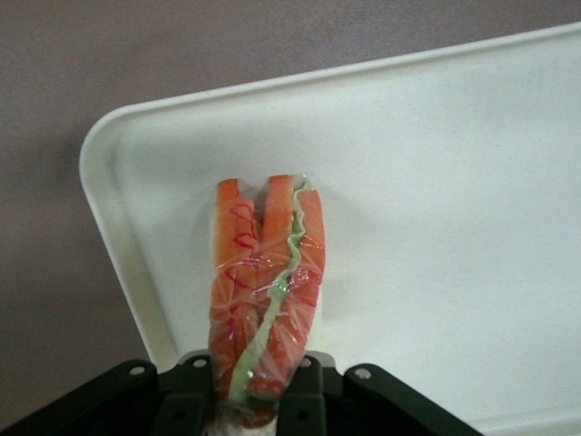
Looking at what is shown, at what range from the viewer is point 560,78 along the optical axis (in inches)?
6.85

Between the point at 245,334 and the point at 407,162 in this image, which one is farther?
the point at 407,162

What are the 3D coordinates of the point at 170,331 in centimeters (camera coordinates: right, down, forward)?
(-7.4, 6.6, 21.2)

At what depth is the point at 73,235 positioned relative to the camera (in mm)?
193

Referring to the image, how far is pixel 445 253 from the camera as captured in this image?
204 millimetres

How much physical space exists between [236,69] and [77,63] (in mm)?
74

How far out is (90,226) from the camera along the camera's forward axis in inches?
7.55

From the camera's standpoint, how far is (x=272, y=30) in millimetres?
163

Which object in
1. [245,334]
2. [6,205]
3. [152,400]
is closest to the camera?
[152,400]

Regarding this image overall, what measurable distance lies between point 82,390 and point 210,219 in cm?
10.3

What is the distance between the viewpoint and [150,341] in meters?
0.206

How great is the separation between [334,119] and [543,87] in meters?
0.105

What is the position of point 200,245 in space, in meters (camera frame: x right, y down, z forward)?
(-0.051, 0.013, 0.195)

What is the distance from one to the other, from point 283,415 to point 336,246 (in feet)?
0.399

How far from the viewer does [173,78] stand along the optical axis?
16.8 cm

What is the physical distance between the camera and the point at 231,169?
18.2cm

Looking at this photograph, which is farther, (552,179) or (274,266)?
(552,179)

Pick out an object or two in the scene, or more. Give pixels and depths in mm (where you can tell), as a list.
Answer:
- smooth cream tray [473, 182]: 190 mm
- film-wrapped sandwich [264, 291]
